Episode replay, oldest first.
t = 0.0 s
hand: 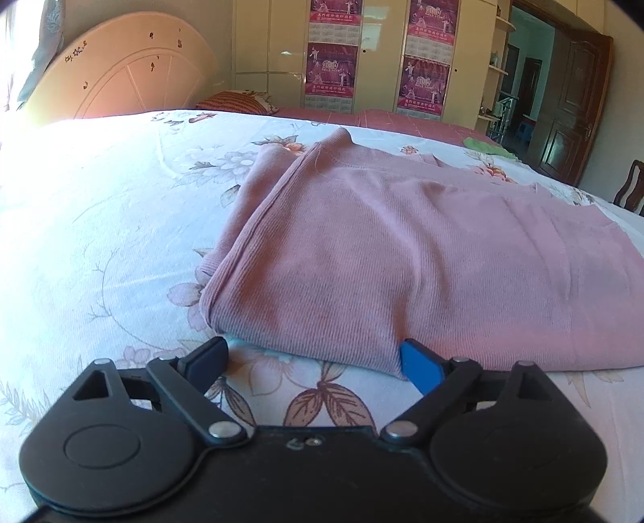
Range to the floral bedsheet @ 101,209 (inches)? 9 inches
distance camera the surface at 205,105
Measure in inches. 54 inches
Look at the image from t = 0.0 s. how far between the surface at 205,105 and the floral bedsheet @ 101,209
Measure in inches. 58 inches
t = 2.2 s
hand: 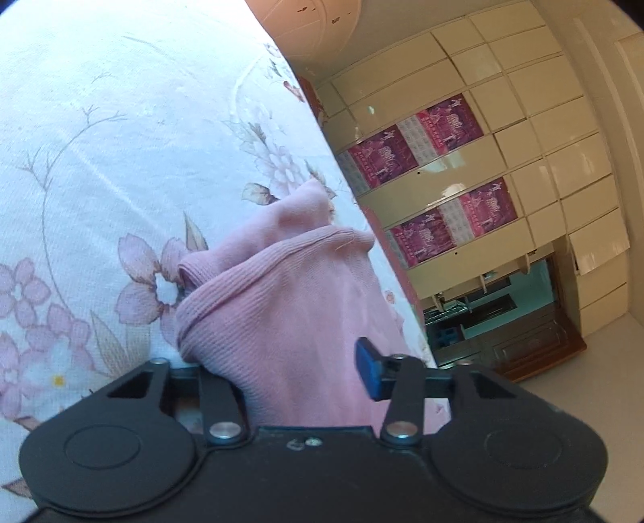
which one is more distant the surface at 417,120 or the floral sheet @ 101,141 the surface at 417,120
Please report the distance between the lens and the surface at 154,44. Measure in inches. 6 inches
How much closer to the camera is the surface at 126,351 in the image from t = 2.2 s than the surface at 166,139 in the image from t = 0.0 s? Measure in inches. 10 inches
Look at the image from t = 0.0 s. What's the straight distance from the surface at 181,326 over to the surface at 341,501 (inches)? 5 inches
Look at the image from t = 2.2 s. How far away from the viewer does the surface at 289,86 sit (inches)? 14 inches
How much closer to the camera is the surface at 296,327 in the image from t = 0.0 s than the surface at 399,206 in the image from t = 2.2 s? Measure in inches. 86 inches
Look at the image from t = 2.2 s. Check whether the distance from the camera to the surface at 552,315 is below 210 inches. yes
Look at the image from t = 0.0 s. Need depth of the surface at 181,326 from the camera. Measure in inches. 6 inches
